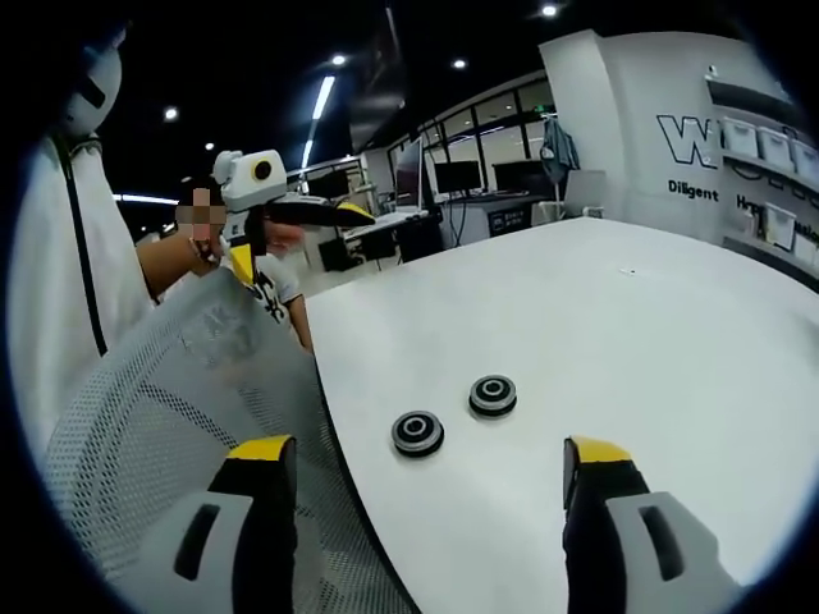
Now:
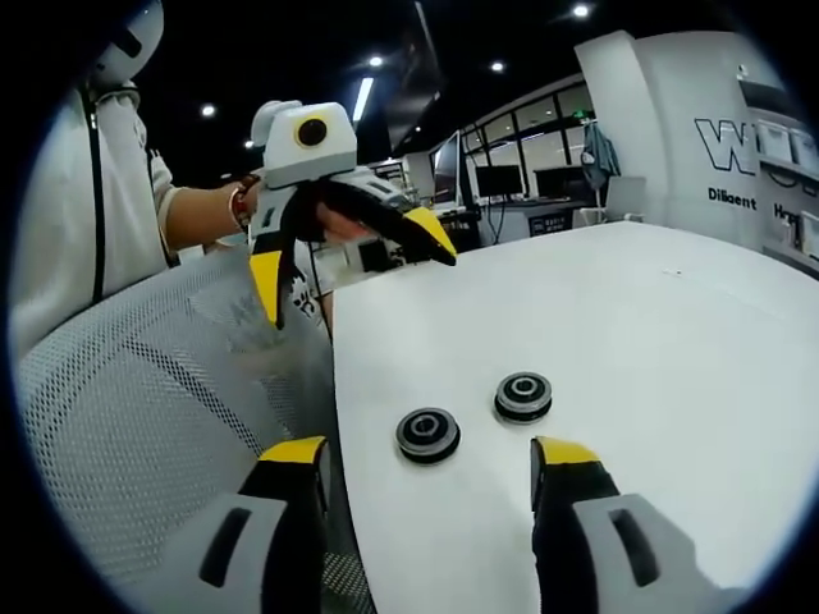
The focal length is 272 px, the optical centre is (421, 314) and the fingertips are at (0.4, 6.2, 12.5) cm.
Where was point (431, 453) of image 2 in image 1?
[423, 449]
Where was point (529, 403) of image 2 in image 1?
[498, 401]
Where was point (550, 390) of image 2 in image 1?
[515, 390]
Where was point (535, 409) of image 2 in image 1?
[503, 406]
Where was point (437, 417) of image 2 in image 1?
[424, 419]
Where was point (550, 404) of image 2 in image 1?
[515, 402]
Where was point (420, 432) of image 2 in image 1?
[411, 432]
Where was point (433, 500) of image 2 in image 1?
[430, 487]
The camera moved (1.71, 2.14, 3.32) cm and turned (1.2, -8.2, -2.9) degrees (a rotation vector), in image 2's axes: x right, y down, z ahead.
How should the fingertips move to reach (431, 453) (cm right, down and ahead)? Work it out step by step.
Same point in image 1: (423, 449)
Lens distortion: small
Corrected for the turn = (423, 449) rotated by (-1.2, 8.2, 2.9) degrees = (455, 458)
Disparity in x = 455 - 431 = 24 px
Pixels from centre = 455 - 421 = 34 px
Depth = (focal length * move right - pixels from centre * move ahead) / disparity = (272 * 1.71 - 34 * 3.32) / 24 = (465.12 - 112.88) / 24 = 352.24 / 24 = 14.7 cm
Right of the camera: about 0.6 cm
Down from the camera: about 8.3 cm
Offset = (right, down, depth) - fingertips = (0.6, 8.3, 14.7) - (0.4, 6.2, 12.5) = (0.2, 2.1, 2.2) cm
Would closing now pinch that exact spot? no
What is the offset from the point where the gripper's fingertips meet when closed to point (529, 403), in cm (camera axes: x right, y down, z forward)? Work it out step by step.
Same point in image 1: (498, 401)
Lens distortion: small
Corrected for the turn = (498, 401) rotated by (-1.2, 8.2, 2.9) degrees = (538, 417)
Disparity in y = 417 - 403 = 14 px
Pixels from centre = 417 - 314 = 103 px
Depth = (focal length * move down - pixels from centre * move ahead) / disparity = (272 * 2.14 - 103 * 3.32) / 14 = (582.08 - 341.96) / 14 = 240.12 / 14 = 17.2 cm
Right of the camera: about 7.5 cm
Down from the camera: about 6.2 cm
Offset = (right, down, depth) - fingertips = (7.5, 6.2, 17.2) - (0.4, 6.2, 12.5) = (7.1, 0.0, 4.7) cm
Would closing now pinch that exact spot? no
